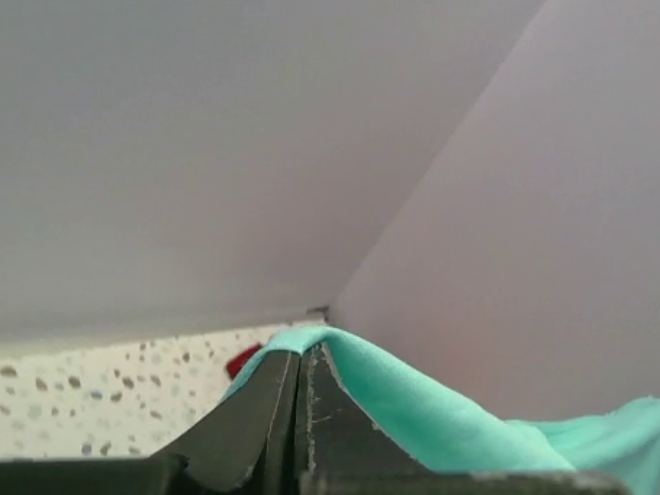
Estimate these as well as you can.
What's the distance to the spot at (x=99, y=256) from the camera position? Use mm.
727
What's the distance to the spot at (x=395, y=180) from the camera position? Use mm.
1004
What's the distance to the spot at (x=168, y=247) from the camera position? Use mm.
792
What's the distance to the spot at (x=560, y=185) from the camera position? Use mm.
883
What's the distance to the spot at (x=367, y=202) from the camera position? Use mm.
1003
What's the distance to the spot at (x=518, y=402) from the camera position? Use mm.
920
